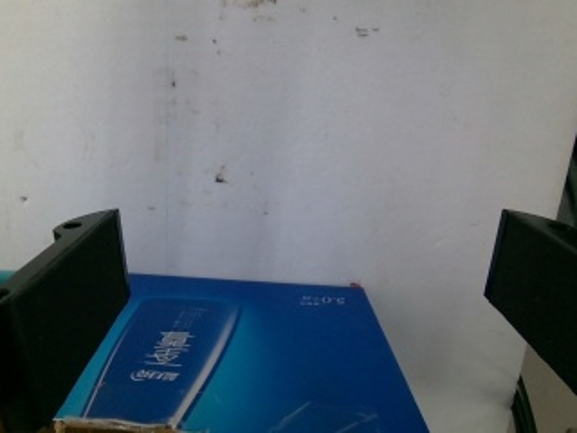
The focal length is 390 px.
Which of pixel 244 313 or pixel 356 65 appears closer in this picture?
pixel 244 313

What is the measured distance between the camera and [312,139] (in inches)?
11.36

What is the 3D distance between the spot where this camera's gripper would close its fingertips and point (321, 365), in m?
0.118

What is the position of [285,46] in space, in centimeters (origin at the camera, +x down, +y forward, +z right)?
(-12.0, 27.3, -0.2)

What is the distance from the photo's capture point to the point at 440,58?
0.910 ft

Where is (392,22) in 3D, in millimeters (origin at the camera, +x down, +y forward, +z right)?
(-134, 271, 71)

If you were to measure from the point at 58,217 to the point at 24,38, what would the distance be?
13.3 centimetres

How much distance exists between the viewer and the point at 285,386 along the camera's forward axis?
0.610 feet

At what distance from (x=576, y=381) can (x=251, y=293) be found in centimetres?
22.8

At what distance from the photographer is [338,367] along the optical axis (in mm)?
205

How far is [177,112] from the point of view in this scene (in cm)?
28.3

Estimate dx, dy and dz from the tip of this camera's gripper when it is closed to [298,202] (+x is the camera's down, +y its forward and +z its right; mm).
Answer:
(-17, 186, 2)

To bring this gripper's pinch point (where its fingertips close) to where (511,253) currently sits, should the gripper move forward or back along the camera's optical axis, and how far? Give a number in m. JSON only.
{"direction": "back", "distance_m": 0.017}

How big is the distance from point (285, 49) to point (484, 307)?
10.00 inches

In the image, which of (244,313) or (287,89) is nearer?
(244,313)

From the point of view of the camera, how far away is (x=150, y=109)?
0.925 ft

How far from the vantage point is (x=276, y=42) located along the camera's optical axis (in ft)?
0.895

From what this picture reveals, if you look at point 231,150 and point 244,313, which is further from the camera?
point 231,150

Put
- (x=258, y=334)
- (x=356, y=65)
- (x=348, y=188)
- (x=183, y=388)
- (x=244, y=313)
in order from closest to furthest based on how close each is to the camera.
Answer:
(x=183, y=388)
(x=258, y=334)
(x=244, y=313)
(x=356, y=65)
(x=348, y=188)

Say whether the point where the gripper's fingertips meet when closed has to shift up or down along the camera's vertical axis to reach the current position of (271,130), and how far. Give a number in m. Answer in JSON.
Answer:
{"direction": "up", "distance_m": 0.069}

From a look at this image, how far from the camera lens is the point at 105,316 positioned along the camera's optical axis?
0.288ft

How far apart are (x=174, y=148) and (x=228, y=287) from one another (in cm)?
11.2

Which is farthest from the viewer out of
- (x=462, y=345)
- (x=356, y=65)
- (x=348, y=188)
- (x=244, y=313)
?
(x=462, y=345)

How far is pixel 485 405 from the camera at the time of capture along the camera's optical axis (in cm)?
34.3

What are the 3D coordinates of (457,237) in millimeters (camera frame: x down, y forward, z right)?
(16, 308, 130)

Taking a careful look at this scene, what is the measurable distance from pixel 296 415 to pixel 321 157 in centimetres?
18.0

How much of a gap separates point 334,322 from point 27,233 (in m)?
0.251
